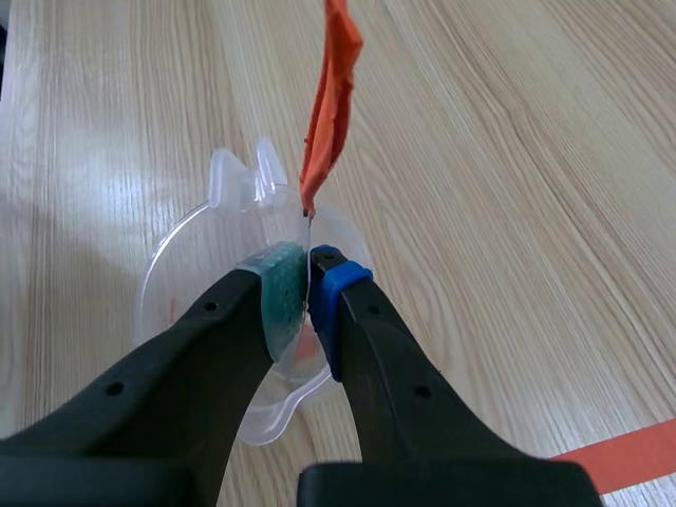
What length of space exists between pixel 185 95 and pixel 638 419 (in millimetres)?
386

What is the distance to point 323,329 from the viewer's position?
0.350ft

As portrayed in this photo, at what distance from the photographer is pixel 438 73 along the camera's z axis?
32.2 cm

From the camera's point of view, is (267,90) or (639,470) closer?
(639,470)

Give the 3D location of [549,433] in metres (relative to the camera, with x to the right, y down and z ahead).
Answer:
(0.103, 0.092, 0.206)

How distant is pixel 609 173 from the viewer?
26.3 cm

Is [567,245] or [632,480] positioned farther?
[567,245]

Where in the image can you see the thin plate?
[308,249]

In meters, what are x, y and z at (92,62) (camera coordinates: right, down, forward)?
(-0.239, -0.178, 0.385)

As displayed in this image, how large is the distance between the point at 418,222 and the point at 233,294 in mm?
194

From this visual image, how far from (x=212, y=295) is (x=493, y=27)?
34.7 centimetres

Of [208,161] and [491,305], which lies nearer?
[491,305]

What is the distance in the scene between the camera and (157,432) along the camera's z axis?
0.204 ft

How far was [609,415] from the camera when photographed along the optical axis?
205 millimetres

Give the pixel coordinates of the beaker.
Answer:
[190,264]

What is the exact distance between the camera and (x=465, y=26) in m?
0.340

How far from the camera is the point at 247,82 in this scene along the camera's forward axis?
0.347m

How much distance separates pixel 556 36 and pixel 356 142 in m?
0.182

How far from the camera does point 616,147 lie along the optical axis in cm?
27.1
